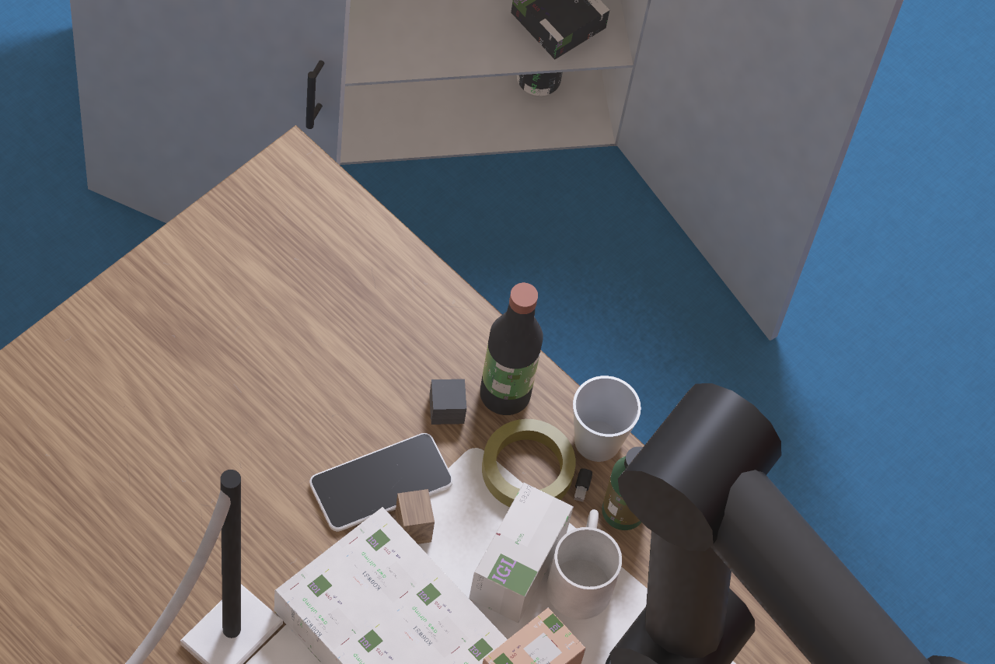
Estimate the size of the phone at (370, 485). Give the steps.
True span ≈ 15.1 cm
Edge pixels: (319, 506), (441, 457)
Apparent span = √((441 − 319)² + (506 − 457)²) = 131 px
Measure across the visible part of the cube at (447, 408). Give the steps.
True span ≈ 5.1 cm
Edge pixels: (447, 380), (448, 424)
Apparent span = √((448 − 447)² + (424 − 380)²) = 44 px
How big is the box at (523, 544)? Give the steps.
True span ≈ 14.2 cm
Edge pixels: (490, 609), (550, 496)
Apparent span = √((550 − 490)² + (609 − 496)²) = 128 px
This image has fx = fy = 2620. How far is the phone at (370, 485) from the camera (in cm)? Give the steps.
Depth = focal length × true span ÷ apparent span = 2620 × 15.1 ÷ 131 = 302.0 cm
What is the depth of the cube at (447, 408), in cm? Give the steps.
Depth = focal length × true span ÷ apparent span = 2620 × 5.1 ÷ 44 = 303.7 cm
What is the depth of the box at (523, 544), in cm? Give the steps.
Depth = focal length × true span ÷ apparent span = 2620 × 14.2 ÷ 128 = 290.7 cm
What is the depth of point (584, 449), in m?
2.99
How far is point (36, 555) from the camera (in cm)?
289.8
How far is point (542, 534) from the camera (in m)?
2.88
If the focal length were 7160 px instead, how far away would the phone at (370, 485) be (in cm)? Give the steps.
Depth = focal length × true span ÷ apparent span = 7160 × 15.1 ÷ 131 = 825.3 cm
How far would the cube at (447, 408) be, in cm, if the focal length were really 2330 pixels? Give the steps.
Depth = focal length × true span ÷ apparent span = 2330 × 5.1 ÷ 44 = 270.1 cm
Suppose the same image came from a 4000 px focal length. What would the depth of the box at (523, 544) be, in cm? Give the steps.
Depth = focal length × true span ÷ apparent span = 4000 × 14.2 ÷ 128 = 443.8 cm
